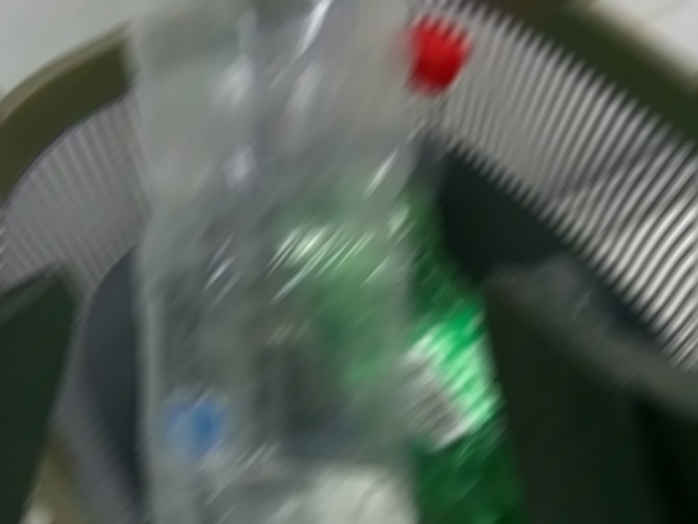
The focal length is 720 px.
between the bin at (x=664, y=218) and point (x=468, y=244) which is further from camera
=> Point (x=468, y=244)
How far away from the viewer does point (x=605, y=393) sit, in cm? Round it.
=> 9 cm
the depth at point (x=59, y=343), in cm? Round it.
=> 14 cm
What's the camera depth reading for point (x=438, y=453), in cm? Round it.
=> 25 cm
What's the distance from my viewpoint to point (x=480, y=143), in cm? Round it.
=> 36 cm
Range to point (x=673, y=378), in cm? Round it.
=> 9 cm
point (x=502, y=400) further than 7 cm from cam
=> Yes
